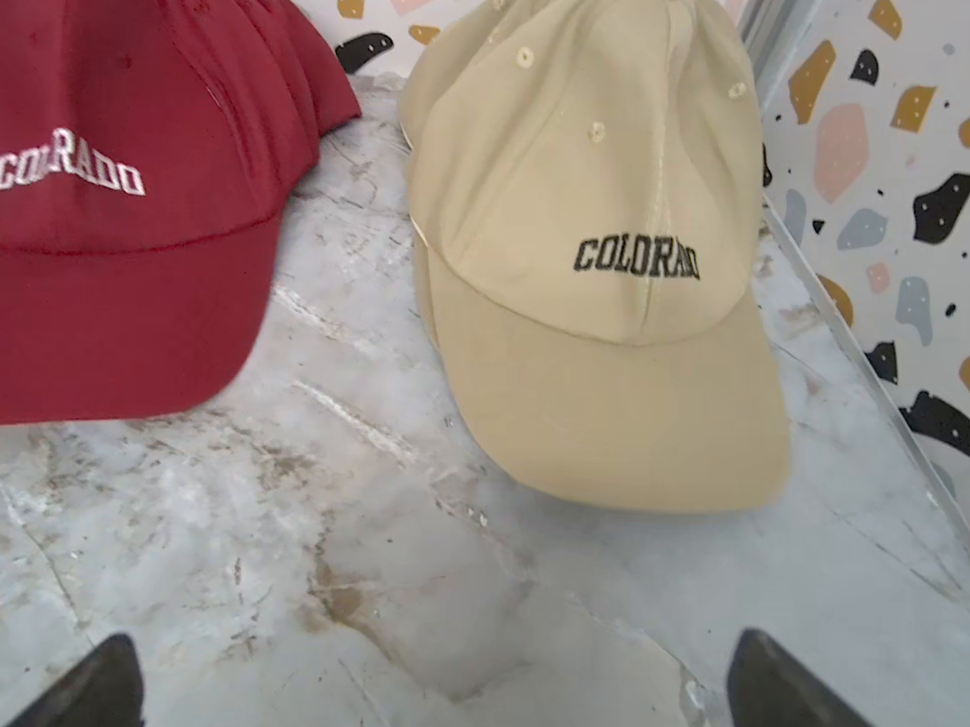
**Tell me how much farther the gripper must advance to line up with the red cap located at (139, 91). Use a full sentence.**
The remaining forward travel before the fingers are even with the red cap located at (139, 91) is 23.6 centimetres.

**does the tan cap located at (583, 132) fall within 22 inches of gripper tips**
yes

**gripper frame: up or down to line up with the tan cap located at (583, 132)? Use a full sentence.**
In the gripper's frame, the vertical direction toward the tan cap located at (583, 132) is up.

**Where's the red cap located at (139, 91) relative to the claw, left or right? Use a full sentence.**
Relative to my fingers, the red cap located at (139, 91) is on my left.

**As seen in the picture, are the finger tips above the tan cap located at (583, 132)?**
No.

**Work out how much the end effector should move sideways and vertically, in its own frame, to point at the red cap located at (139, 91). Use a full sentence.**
The in-plane displacement from the gripper axis to the red cap located at (139, 91) amounts to 14.4 centimetres to the left and 5.3 centimetres up.

